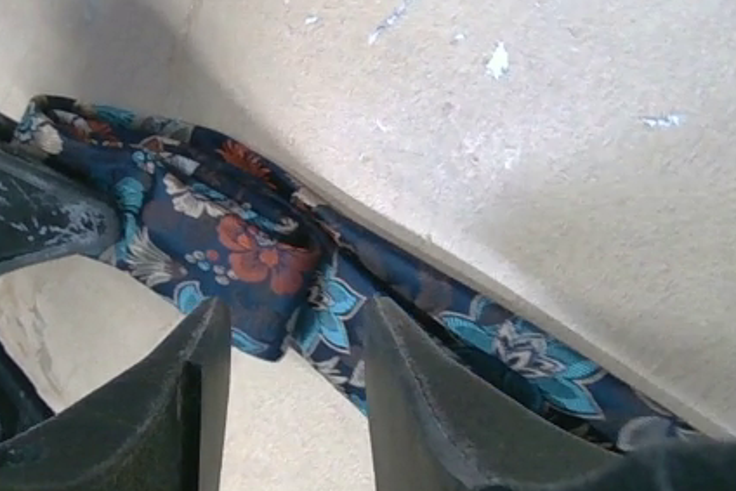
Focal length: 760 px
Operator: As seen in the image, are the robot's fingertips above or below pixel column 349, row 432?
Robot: above
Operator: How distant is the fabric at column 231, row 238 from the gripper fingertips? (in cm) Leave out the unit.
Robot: 4.7
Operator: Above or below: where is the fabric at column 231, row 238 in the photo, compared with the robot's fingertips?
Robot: above
